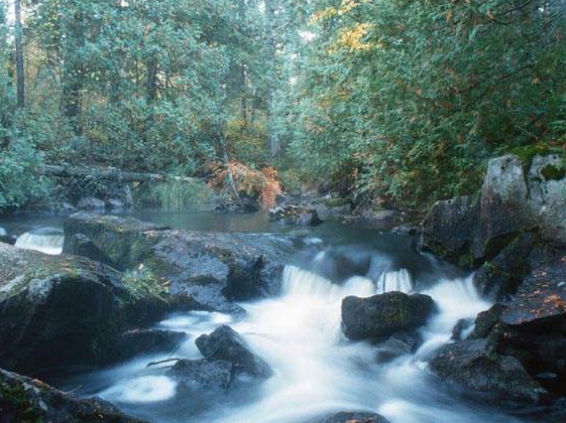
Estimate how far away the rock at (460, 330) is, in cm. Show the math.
Edge pixels: (470, 318), (452, 340)
True size ≈ 36.5 cm
Size in the image = sqrt((470 - 452)^2 + (340 - 318)^2) = 28 px
Focal length ≈ 440 px
Depth = focal length * true size / size in the image = 440 * 36.5 / 28 = 573.6 cm
